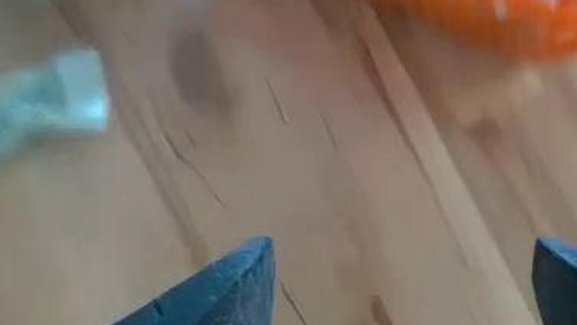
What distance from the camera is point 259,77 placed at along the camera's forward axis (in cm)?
17.9

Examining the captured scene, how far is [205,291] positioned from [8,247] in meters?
0.12

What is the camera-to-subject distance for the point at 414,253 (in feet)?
0.55

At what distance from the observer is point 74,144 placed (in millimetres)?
180

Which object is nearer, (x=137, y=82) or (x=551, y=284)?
(x=551, y=284)

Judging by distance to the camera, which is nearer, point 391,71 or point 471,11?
point 471,11

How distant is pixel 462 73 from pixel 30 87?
0.479 ft

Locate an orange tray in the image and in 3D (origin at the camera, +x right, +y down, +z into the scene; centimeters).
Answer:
(479, 0), at (5.5, -4.7, 13.9)

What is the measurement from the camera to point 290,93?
0.18m

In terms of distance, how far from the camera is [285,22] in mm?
181

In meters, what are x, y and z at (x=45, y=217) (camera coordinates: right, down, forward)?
(-0.079, 0.018, 0.178)

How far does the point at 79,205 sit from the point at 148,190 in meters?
0.02

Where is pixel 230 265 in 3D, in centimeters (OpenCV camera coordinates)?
(-1.0, 1.9, 9.3)

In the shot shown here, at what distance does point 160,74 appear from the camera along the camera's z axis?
18.2 centimetres

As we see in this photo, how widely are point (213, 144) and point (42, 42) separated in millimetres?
69

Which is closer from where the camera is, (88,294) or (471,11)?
(471,11)

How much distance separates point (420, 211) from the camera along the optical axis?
0.17 metres

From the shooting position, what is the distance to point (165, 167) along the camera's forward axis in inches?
6.98
